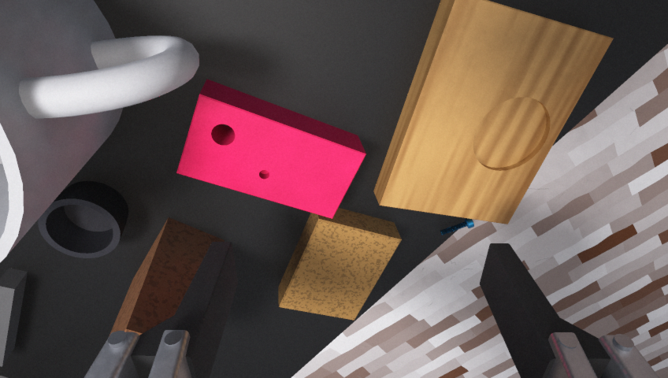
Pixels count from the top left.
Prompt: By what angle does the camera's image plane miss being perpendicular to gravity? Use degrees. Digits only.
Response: 32

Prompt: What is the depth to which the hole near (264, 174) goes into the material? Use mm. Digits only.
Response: 4

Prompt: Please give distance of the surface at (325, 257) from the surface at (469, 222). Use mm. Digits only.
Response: 80

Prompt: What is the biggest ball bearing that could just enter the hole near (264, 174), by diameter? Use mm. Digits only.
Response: 4

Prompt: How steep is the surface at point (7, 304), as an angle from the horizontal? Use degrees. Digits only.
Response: 1

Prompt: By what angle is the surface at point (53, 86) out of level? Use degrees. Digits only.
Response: 49

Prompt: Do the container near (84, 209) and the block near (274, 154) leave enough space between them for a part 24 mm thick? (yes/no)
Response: Yes

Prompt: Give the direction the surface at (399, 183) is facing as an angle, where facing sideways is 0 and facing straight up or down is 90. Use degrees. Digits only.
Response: 90

